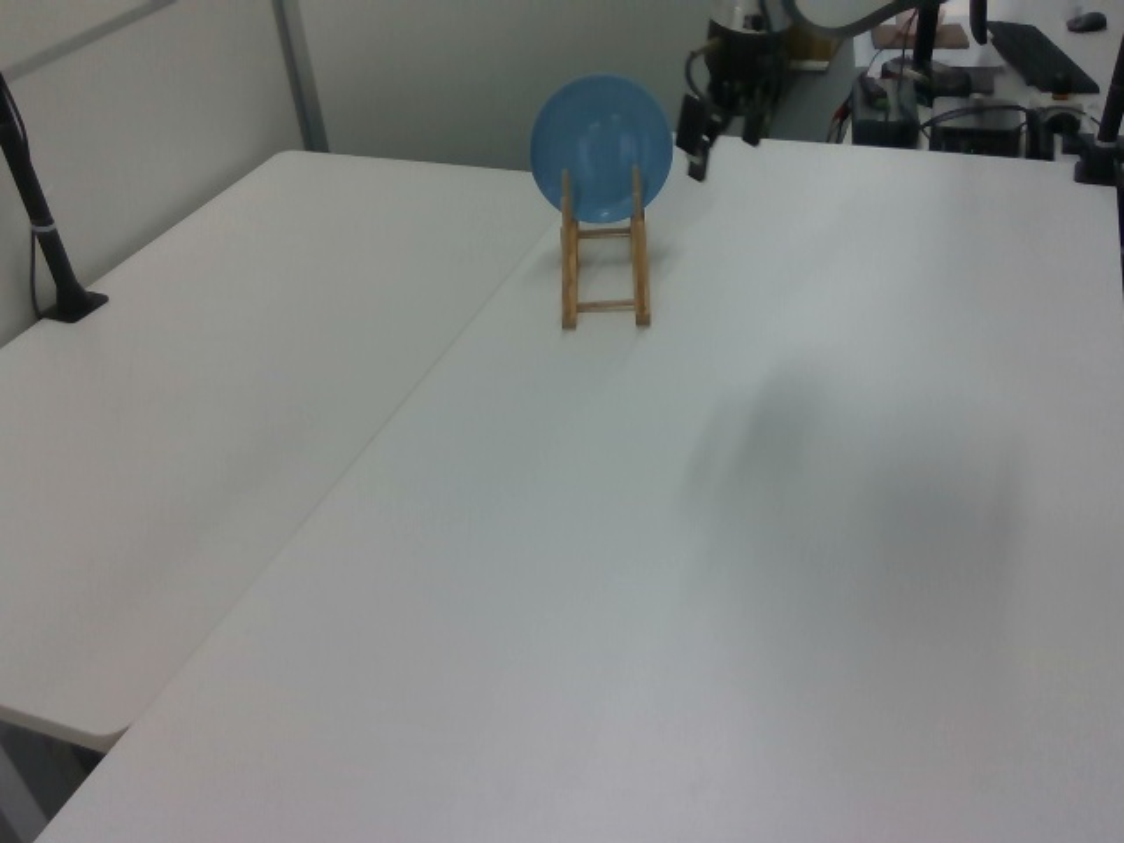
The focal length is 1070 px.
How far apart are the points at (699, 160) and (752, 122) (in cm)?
9.8
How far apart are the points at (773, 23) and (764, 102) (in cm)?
12.9
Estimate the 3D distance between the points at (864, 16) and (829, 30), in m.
0.031
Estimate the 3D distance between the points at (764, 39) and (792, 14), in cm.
13.0
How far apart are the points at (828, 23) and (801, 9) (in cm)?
2.5
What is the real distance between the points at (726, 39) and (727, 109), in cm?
7.3
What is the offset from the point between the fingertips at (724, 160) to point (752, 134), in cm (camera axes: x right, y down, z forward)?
3.2, -3.1, 0.9
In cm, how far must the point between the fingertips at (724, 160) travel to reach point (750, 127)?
4.9
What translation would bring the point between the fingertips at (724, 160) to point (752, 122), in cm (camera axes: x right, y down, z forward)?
3.1, -4.2, 0.0
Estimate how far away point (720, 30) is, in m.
1.042
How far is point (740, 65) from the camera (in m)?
1.044
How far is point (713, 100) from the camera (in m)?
1.077
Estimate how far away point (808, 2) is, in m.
0.877
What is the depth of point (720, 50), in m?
1.044
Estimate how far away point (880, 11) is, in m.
0.872
